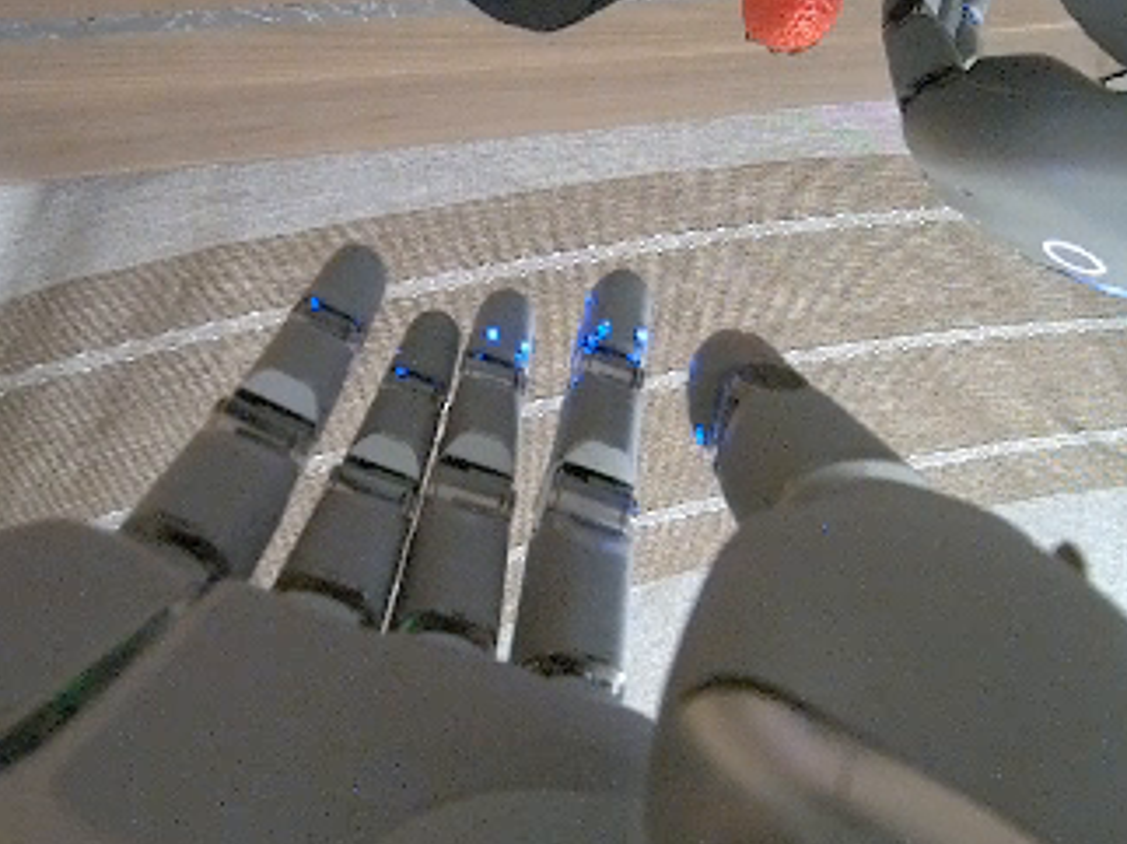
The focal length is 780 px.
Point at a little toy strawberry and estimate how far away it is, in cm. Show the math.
Location: (789, 5)
Edge pixels: (743, 3), (841, 3)
Size in pixels = 841 - 743 = 98 px
True size: about 4.2 cm
Depth = focal length * true size / size in pixels = 780 * 4.2 / 98 = 33.4 cm
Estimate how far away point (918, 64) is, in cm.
28.6
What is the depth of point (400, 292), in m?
0.623
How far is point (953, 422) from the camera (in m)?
0.765
